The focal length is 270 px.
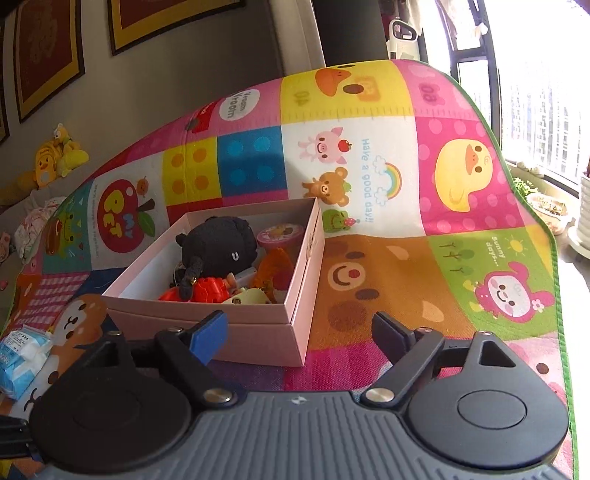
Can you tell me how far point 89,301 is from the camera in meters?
0.337

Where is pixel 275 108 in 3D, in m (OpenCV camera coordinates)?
(-0.036, -0.213, 0.375)

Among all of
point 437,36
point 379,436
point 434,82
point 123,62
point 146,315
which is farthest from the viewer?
point 437,36

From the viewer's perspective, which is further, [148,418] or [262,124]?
[262,124]

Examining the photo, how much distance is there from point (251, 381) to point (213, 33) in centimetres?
131.7

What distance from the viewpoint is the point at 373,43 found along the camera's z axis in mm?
707

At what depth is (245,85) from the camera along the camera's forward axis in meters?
1.035

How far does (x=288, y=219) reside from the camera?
0.342 metres

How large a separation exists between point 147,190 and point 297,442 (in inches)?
17.80

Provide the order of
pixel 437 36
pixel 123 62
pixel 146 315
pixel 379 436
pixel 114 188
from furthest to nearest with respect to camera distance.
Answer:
1. pixel 437 36
2. pixel 123 62
3. pixel 114 188
4. pixel 146 315
5. pixel 379 436

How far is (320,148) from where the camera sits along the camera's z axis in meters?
0.371

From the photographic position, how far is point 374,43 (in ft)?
2.321

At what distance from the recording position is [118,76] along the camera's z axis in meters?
0.936

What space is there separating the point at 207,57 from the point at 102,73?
599 mm

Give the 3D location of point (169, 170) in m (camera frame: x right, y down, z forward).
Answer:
(-0.207, -0.126, 0.392)

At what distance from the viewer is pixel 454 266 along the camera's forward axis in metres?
0.328

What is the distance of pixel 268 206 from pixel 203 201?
12.3 cm

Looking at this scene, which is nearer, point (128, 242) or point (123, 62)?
point (128, 242)

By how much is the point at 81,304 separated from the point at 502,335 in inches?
22.88

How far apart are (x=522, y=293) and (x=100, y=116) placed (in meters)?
1.680

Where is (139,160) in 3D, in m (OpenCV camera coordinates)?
(-0.279, -0.156, 0.406)

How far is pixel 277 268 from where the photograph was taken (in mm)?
280
